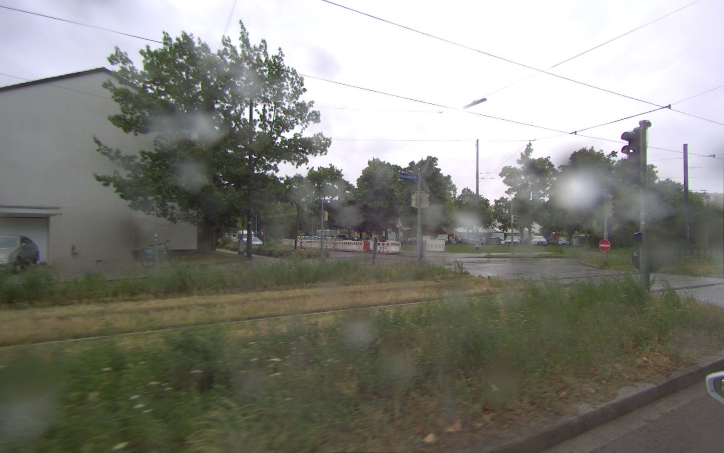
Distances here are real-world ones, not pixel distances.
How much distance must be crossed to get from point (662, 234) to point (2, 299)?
53592 mm

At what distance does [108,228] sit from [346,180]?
38.2 meters

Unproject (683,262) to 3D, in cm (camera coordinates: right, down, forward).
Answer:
(1577, 161, 1839)

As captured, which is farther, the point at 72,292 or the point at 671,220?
the point at 671,220

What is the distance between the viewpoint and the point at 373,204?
4155 cm

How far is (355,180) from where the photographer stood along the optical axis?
53.0 metres

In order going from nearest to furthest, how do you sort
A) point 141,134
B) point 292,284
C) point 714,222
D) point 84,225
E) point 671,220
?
1. point 292,284
2. point 84,225
3. point 141,134
4. point 671,220
5. point 714,222

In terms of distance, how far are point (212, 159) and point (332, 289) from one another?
38.4 ft

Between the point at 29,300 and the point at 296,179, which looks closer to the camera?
the point at 29,300

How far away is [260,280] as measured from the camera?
10625mm

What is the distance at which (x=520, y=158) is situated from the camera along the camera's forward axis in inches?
1427

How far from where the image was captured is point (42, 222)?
722 inches

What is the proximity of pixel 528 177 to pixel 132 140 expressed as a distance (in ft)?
105

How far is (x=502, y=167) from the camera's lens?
1384 inches

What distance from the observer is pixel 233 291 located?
9.15m

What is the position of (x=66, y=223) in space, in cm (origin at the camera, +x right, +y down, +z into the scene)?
(-1511, -29, 1879)

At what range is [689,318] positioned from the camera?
538 cm

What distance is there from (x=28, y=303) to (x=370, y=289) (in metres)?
7.17

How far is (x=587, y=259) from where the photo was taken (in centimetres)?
1947

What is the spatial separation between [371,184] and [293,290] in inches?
1399

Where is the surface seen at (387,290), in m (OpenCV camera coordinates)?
(0.53, 1.40, 8.85)

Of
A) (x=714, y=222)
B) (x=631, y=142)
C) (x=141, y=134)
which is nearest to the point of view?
(x=631, y=142)

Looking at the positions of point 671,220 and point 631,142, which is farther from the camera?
point 671,220
